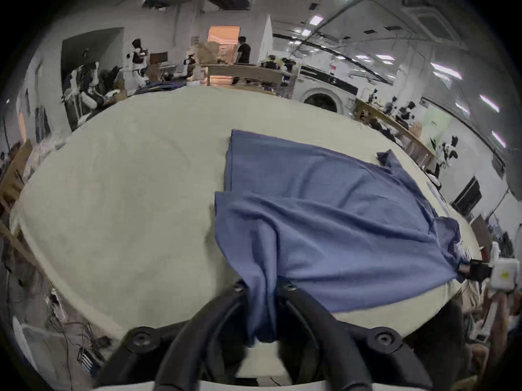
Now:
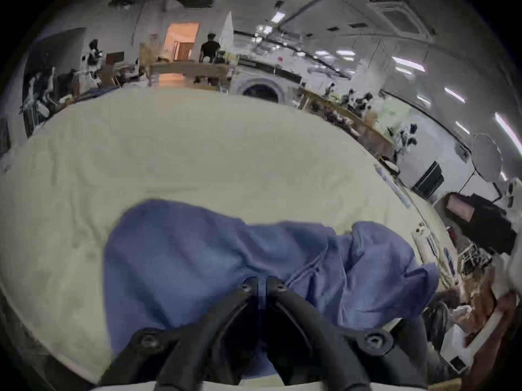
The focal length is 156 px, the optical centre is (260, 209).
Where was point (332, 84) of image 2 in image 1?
[375, 91]
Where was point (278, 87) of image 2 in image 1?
[337, 98]
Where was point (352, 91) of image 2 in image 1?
[395, 99]
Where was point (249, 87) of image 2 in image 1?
[309, 96]
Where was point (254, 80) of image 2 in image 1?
[314, 89]
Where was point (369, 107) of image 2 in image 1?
[413, 116]
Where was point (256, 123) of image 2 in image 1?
[346, 139]
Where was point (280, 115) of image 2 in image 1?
[353, 130]
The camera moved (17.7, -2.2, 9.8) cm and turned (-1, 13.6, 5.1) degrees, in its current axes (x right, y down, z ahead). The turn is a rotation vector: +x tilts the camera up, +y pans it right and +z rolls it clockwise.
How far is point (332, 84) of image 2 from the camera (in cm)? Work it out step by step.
In image 1: (375, 91)
Lens distortion: too large to triangulate
Depth by eye ≈ 441.5 cm
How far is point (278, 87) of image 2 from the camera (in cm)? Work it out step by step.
In image 1: (337, 98)
Lens distortion: too large to triangulate
Depth by eye ≈ 107.6 cm
